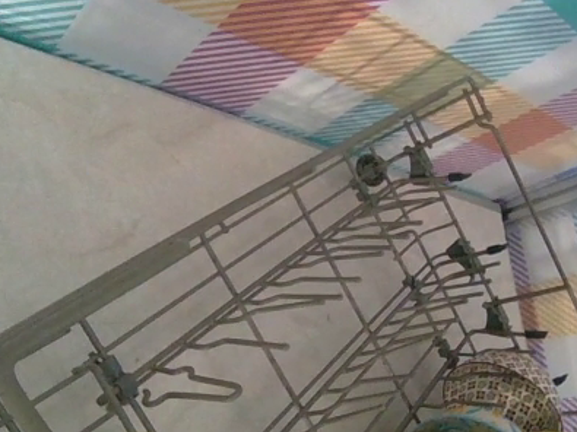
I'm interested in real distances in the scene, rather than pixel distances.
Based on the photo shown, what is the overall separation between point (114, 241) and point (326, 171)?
0.822 feet

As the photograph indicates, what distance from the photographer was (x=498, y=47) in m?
0.508

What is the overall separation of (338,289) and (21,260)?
0.288m

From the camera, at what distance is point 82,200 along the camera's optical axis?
42.2 cm

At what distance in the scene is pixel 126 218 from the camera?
0.439 m

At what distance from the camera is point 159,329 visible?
0.427 metres

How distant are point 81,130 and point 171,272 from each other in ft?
0.405

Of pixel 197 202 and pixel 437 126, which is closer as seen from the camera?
pixel 197 202

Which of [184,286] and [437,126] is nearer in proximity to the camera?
[184,286]

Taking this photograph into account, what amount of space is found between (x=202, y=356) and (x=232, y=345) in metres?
0.030

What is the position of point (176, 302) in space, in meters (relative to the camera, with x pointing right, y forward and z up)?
(-0.084, 0.440, -0.066)

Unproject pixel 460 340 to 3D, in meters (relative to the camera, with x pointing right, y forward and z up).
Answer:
(0.205, 0.660, -0.148)

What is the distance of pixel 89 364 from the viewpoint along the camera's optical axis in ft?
1.217

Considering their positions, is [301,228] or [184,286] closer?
[184,286]

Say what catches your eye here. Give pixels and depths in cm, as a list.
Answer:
- brown-patterned bowl (506, 390): 49.0 cm

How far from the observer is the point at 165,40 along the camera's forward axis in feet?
1.520

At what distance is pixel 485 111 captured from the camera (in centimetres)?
55.5

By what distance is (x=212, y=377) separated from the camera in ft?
1.447
